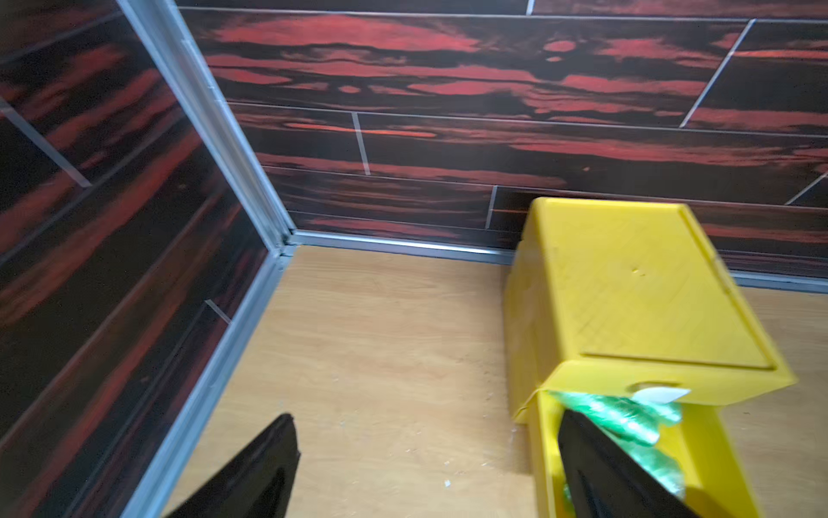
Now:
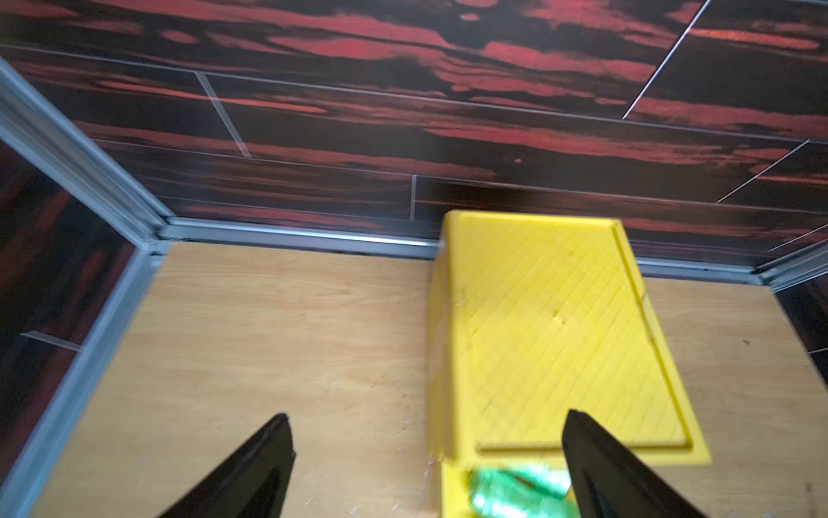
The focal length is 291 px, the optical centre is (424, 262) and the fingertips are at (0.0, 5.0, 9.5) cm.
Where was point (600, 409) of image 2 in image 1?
[682, 337]
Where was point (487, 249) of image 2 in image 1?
[571, 223]
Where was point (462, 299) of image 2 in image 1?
[554, 255]
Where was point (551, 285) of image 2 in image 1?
[629, 249]
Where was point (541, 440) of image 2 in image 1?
[633, 353]
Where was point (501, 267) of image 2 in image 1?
[584, 236]
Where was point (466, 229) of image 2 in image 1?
[552, 210]
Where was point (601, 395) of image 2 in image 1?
[682, 328]
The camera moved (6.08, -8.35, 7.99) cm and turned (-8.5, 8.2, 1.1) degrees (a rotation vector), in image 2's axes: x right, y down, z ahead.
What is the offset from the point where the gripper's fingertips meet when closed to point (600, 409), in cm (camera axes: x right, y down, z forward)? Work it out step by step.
In image 1: (682, 337)
Lens distortion: small
With the camera's turn undone = (682, 337) rotated by (8.5, -8.2, -1.1) degrees = (612, 283)
Parallax in y = 283 - 409 = -126 px
Pixels from centre = 283 - 262 = 21 px
Depth = (focal length * move down - pixels from centre * move ahead) / parallax = (291 * (-8.35) - 21 * 7.99) / (-126) = (-2429.85 - 167.79) / (-126) = -2597.64 / (-126) = 20.6 cm
Right of the camera: about 12.4 cm
Down from the camera: about 9.8 cm
From the fingertips = (right, down, depth) - fingertips = (12.4, 9.8, 20.6) - (0.0, 5.0, 9.5) = (12.4, 4.8, 11.1) cm
Would the fingertips close on that exact spot? no
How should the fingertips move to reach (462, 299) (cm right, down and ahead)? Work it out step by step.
In image 1: (554, 255)
Lens distortion: small
With the camera's turn undone = (554, 255) rotated by (8.5, -8.2, -1.1) degrees = (508, 211)
Parallax in y = 211 - 299 = -88 px
Pixels from centre = 211 - 262 = -51 px
Depth = (focal length * move down - pixels from centre * move ahead) / parallax = (291 * (-8.35) - (-51) * 7.99) / (-88) = (-2429.85 - (-407.49)) / (-88) = -2022.36 / (-88) = 23.0 cm
Right of the camera: about 3.0 cm
Down from the camera: about 2.7 cm
From the fingertips = (right, down, depth) - fingertips = (3.0, 2.7, 23.0) - (0.0, 5.0, 9.5) = (3.0, -2.3, 13.5) cm
Would the fingertips close on that exact spot? no
